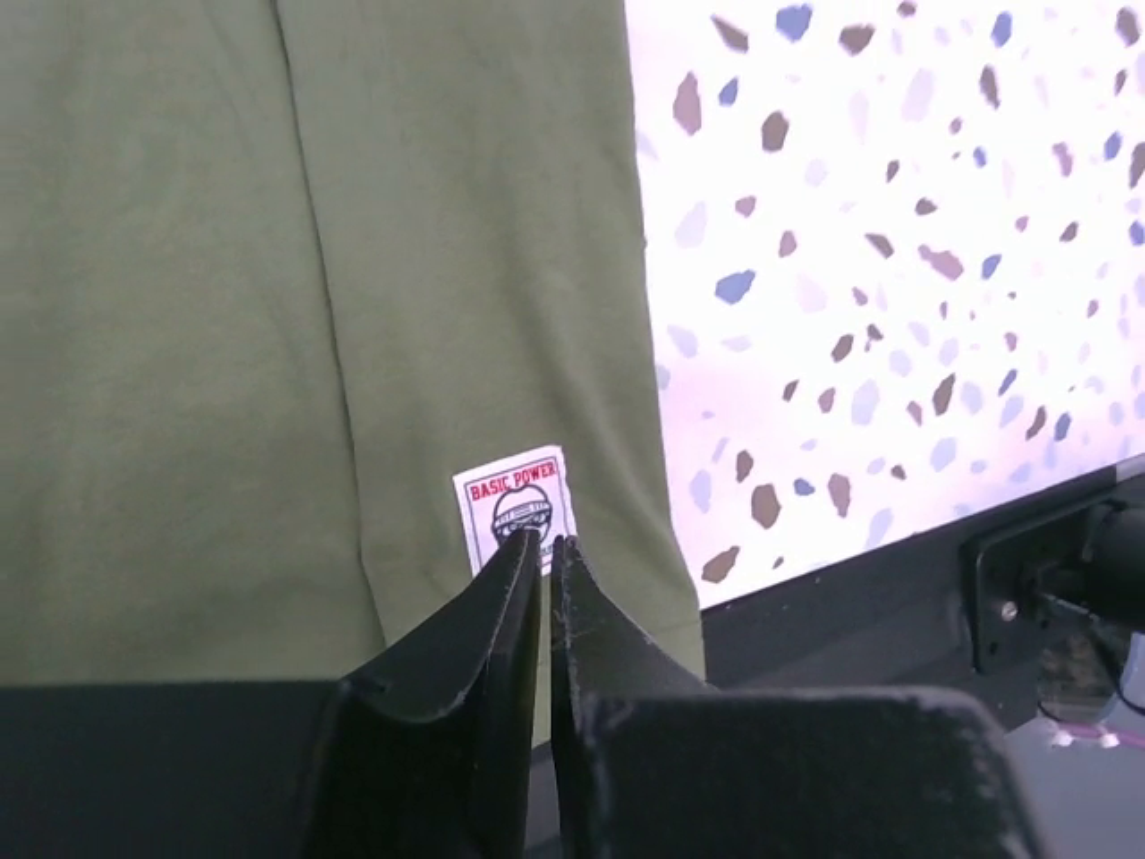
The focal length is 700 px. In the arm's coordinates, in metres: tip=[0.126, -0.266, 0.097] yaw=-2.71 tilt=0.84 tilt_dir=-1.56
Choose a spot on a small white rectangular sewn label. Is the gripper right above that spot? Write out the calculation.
Small white rectangular sewn label: pixel (510, 493)
Going straight down, the gripper lands at: (446, 487)
Error right in the picture ≈ 0.022 m
Error up in the picture ≈ -0.003 m
Picture right, in the arm's axes = (cos(yaw), sin(yaw)) = (cos(-2.71), sin(-2.71)) = (-0.908, -0.418)
Picture up, in the arm's axes = (-sin(yaw), cos(yaw)) = (0.418, -0.908)
Move = error right × picture right + error up × picture up = 0.022 × (-0.908, -0.418) + (-0.003) × (0.418, -0.908) = (-0.021, -0.006) m
New position = tip + move = (0.126, -0.266) + (-0.021, -0.006) = (0.105, -0.272) m
Length of the move = √((-0.021)² + (-0.006)²) = 0.022 m
Lined up (within 0.02 m)? 0.022 ≥ 0.02, so no
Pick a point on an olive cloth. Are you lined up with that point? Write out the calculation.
Olive cloth: pixel (324, 246)
Going straight down, the gripper lands at: (446, 487)
Error right in the picture ≈ -0.036 m
Error up in the picture ≈ 0.073 m
Picture right, in the arm's axes = (cos(yaw), sin(yaw)) = (cos(-2.71), sin(-2.71)) = (-0.908, -0.418)
Picture up, in the arm's axes = (-sin(yaw), cos(yaw)) = (0.418, -0.908)
Move = error right × picture right + error up × picture up = -0.036 × (-0.908, -0.418) + 0.073 × (0.418, -0.908) = (0.063, -0.051) m
New position = tip + move = (0.126, -0.266) + (0.063, -0.051) = (0.189, -0.317) m
Length of the move = √(0.063² + (-0.051)²) = 0.081 m
Lined up (within 0.02 m)? 0.081 ≥ 0.02, so no
